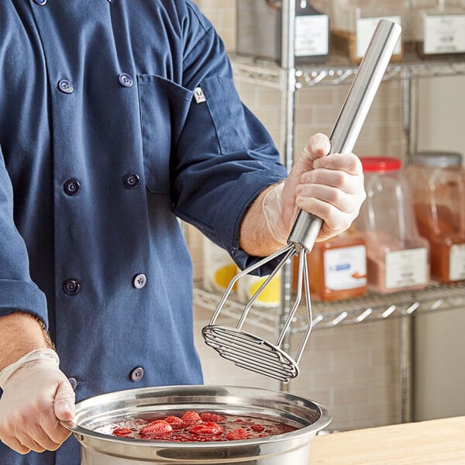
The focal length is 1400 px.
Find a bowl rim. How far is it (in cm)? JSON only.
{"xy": [198, 445], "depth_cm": 151.0}
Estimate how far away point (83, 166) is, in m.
2.070
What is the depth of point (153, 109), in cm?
215.8
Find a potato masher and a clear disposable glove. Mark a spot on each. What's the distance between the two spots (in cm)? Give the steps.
Potato masher: pixel (304, 230), depth ≈ 180.7 cm
Clear disposable glove: pixel (317, 191), depth ≈ 186.6 cm
Gap across the image ≈ 5.5 cm
Depth gap = 186.6 - 180.7 = 5.9 cm
Distance = √(gap across the image² + depth gap²) = √(5.5² + 5.9²) = 8.1 cm
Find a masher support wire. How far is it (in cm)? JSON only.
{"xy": [248, 270], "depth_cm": 177.6}
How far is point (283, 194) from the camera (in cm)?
203.6
